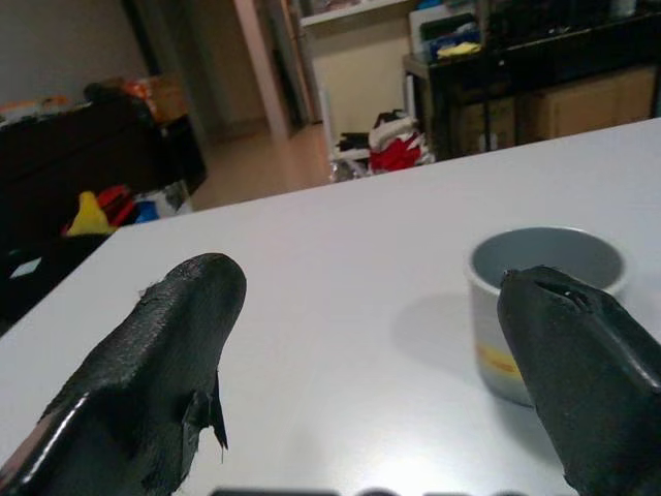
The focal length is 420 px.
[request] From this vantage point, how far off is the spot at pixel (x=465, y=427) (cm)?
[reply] The spot at pixel (x=465, y=427) has a depth from the camera of 25.0cm.
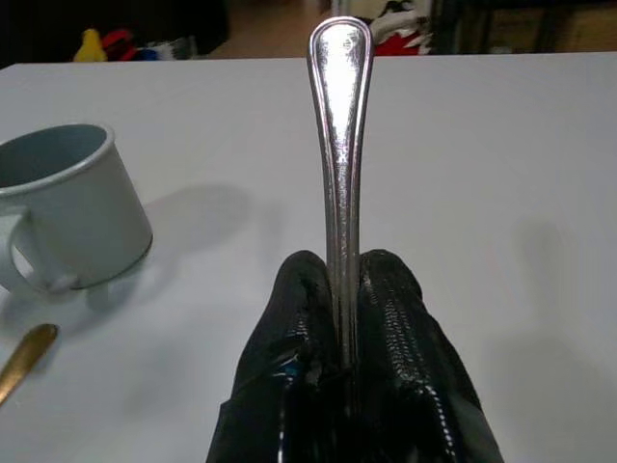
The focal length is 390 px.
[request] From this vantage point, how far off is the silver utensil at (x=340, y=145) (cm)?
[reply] The silver utensil at (x=340, y=145) has a depth from the camera of 9.8cm.
